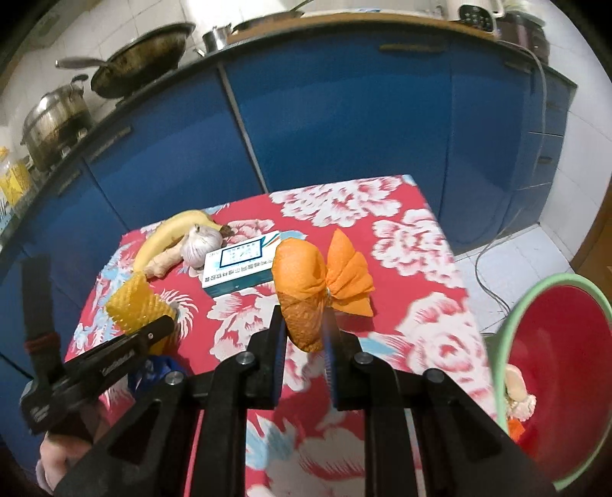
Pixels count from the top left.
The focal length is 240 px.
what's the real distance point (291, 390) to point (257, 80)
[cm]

45.4 centimetres

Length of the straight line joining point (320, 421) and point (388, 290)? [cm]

12.1 centimetres

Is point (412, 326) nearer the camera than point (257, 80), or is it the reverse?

point (412, 326)

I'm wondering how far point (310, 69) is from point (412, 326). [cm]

42.7 centimetres

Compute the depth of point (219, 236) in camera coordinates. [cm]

27.1 centimetres

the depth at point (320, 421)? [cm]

13.4 centimetres

